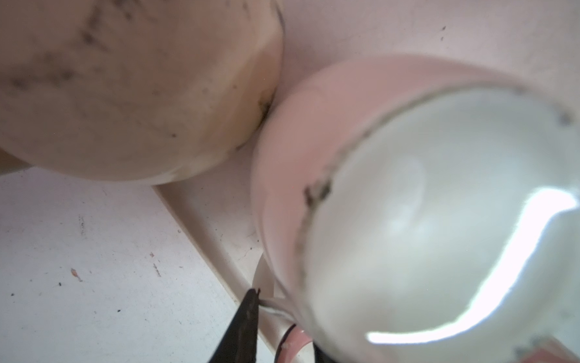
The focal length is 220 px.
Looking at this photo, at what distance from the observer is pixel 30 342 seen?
6.22 inches

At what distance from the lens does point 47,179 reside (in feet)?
0.432

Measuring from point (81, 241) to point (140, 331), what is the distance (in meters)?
0.074

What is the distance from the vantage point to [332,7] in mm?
113

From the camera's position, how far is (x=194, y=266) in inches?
5.93

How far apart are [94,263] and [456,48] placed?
25.5cm

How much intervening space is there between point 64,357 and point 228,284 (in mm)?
139

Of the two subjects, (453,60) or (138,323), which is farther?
(138,323)

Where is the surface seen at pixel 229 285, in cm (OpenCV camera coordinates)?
(-4.3, 6.9, 15.4)

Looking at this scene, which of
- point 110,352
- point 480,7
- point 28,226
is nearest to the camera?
point 480,7

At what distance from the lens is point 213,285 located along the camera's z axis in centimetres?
15.5

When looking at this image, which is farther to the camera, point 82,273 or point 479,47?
point 82,273

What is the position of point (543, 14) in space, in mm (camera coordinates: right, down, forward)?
(134, -83, 117)

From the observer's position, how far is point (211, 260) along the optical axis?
14.8cm

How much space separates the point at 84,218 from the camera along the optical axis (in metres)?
0.138

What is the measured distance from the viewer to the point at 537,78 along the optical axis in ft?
0.409

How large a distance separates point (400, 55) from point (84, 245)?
0.731ft

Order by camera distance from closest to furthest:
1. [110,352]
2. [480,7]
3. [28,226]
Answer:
1. [480,7]
2. [28,226]
3. [110,352]

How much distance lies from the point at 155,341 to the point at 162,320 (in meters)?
0.019

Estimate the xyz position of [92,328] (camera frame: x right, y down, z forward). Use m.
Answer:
(-0.145, 0.100, 0.158)

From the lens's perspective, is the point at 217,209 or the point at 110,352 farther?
the point at 110,352

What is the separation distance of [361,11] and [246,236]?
0.138m

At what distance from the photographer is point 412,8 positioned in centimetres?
11.4
